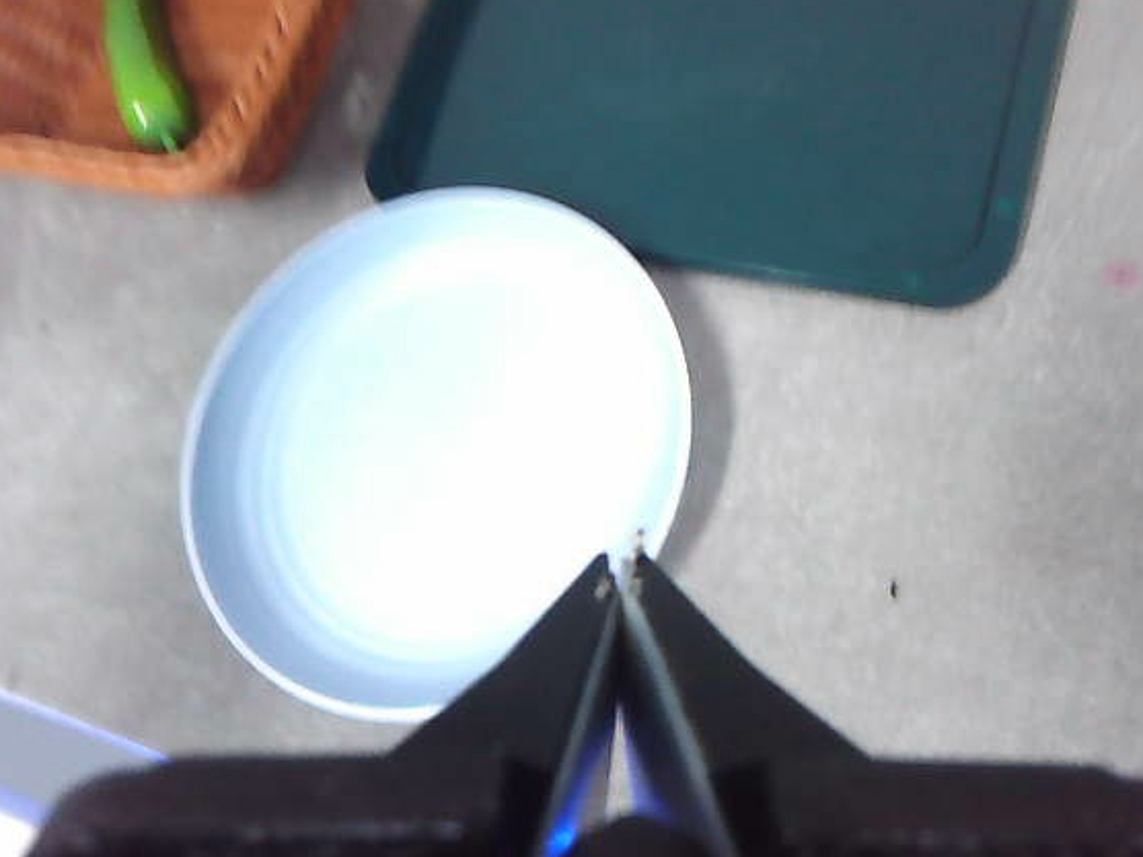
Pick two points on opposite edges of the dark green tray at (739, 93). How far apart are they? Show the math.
Actual span ≈ 26.9 cm
Opposite edges: (420, 27), (1047, 129)
Span in the image = sqrt((1047 - 420)^2 + (129 - 27)^2) = 635 px
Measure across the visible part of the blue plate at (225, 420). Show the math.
Actual span ≈ 19.9 cm
Opposite edges: (204, 599), (650, 279)
Span in the image = sqrt((650 - 204)^2 + (599 - 279)^2) = 549 px
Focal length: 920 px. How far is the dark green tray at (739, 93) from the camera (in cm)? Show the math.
Depth = focal length * actual span / span in the image = 920 * 26.9 / 635 = 39.0 cm
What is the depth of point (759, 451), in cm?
33.0
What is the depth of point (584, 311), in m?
0.364
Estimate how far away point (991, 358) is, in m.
0.319
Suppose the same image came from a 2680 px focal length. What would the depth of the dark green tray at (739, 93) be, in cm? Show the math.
Depth = focal length * actual span / span in the image = 2680 * 26.9 / 635 = 113.5 cm
